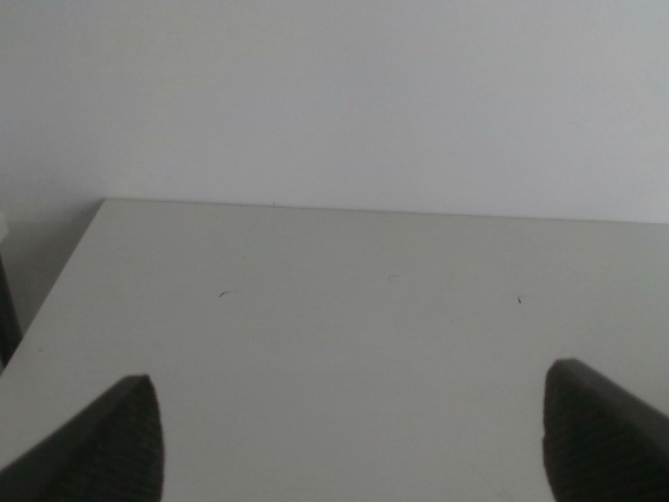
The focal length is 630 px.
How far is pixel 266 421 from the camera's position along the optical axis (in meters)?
0.430

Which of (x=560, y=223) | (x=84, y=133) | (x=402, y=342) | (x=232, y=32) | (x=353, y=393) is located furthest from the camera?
(x=560, y=223)

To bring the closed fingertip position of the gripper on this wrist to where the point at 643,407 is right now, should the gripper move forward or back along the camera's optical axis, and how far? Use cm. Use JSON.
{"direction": "back", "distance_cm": 2.6}

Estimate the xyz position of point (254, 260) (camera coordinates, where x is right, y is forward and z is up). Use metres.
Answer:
(-0.075, 0.589, -0.008)

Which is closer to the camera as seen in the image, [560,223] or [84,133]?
[84,133]

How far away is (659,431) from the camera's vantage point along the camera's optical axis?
0.088 metres

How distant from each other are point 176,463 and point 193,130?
340 mm

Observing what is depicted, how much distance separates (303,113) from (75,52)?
21.4 cm

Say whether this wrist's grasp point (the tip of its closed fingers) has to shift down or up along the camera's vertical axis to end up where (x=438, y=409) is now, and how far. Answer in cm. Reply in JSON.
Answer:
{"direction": "down", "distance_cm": 8.2}

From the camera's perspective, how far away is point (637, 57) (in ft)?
1.926

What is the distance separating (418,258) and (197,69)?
276mm

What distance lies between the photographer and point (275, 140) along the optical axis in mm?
628

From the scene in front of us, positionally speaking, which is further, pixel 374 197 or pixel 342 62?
pixel 374 197

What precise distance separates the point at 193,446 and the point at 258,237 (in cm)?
25.5

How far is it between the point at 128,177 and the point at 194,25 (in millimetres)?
172

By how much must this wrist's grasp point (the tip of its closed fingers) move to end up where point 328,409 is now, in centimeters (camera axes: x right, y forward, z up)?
(-0.9, 32.4, -8.0)

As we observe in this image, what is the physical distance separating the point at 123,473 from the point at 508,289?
0.527 metres

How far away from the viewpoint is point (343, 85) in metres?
0.599

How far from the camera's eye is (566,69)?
59.2 cm

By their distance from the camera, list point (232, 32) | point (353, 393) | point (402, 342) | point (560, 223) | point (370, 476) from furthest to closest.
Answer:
point (560, 223) > point (232, 32) > point (402, 342) > point (353, 393) > point (370, 476)

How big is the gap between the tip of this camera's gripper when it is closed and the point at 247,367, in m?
0.362

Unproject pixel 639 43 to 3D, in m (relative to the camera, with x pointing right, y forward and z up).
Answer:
(0.279, 0.581, 0.190)

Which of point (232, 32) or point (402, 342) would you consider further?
point (232, 32)

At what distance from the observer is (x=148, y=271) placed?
1.850ft

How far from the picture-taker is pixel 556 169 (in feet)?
2.120

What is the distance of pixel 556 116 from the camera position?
61.6 cm

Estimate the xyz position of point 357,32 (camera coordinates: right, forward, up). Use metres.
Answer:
(0.021, 0.574, 0.198)
